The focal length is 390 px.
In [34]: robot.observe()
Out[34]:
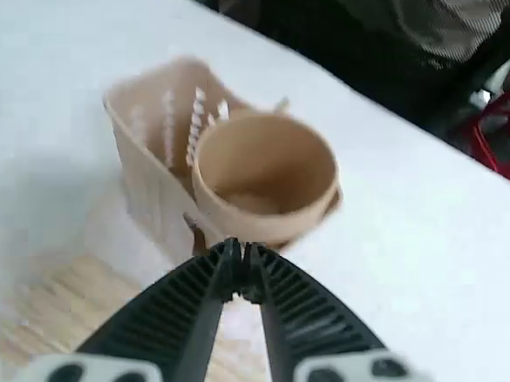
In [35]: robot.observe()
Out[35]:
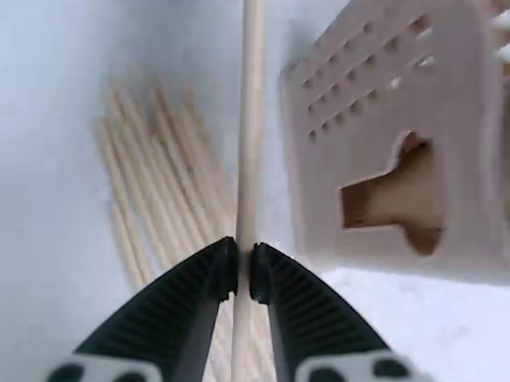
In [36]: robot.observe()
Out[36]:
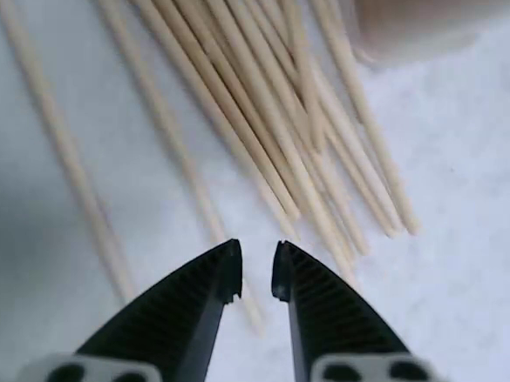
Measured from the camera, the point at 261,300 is 0.187 m away.
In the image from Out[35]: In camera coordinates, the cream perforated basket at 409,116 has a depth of 0.168 m.
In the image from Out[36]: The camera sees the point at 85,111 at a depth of 0.154 m.
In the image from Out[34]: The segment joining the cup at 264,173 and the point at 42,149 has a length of 0.253 m.
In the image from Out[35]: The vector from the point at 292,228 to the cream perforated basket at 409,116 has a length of 0.138 m.
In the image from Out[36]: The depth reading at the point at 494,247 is 0.224 m.
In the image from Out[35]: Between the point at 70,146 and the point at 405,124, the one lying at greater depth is the point at 70,146.
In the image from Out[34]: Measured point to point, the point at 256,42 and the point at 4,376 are 0.452 m apart.
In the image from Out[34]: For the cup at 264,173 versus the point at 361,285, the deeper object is the point at 361,285.
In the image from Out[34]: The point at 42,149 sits 0.405 m from the camera.
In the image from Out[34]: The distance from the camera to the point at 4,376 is 0.299 m.
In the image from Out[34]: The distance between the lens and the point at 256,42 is 0.525 m.
